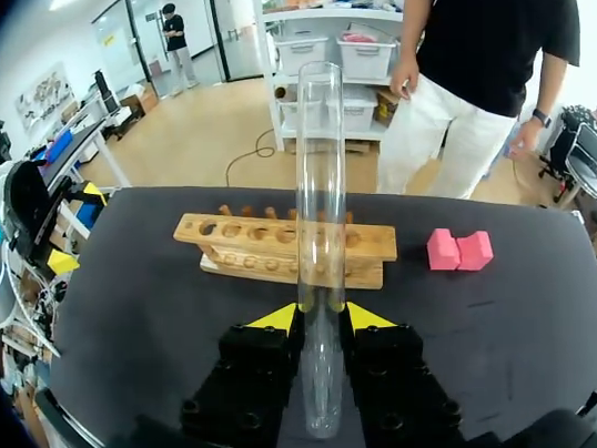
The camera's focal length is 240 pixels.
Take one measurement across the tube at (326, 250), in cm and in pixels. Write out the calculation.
True size ~ 2.1 cm
Endpoints: (299, 250), (344, 250)
Apparent size = 344 - 299 = 45 px
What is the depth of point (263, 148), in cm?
171.6
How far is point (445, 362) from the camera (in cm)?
21.4
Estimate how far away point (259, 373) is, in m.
0.063
